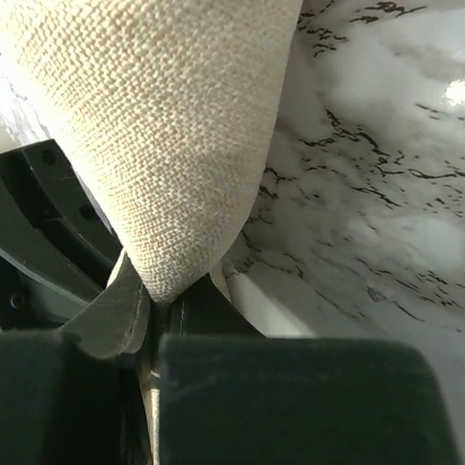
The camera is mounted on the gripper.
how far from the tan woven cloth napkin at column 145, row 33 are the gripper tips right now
3.8 inches.
